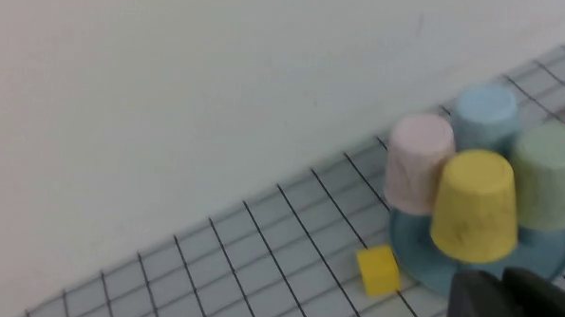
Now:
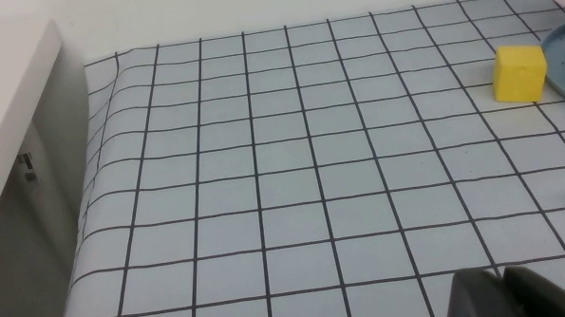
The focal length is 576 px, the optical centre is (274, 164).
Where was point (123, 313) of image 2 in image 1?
out of view
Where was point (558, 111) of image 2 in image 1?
[417, 298]
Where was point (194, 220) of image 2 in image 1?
out of view
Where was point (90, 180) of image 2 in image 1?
out of view
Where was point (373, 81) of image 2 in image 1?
[266, 293]
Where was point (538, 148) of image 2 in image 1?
out of view
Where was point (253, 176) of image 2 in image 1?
out of view
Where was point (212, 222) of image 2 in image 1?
out of view
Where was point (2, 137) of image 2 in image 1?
out of view
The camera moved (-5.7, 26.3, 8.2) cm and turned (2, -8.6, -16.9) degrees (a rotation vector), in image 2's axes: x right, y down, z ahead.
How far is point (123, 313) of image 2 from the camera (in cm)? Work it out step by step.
Same point in image 1: out of view, so can't triangulate
Depth by eye ≈ 38.7 cm
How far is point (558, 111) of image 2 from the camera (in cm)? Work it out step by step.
Same point in image 1: (417, 298)
Lens distortion: small
Corrected for the turn = (417, 298) rotated by (-2, 8.6, 16.9) degrees = (462, 377)
Parallax in y = 377 − 111 = 266 px
Pixels from centre = 377 − 164 = 213 px
Depth = (focal length × move down − pixels from centre × move ahead) ÷ parallax = (576 × 26.3 − 213 × 8.2) ÷ 266 = (15148.8 − 1746.6) ÷ 266 = 13402.2 ÷ 266 = 50.4 cm
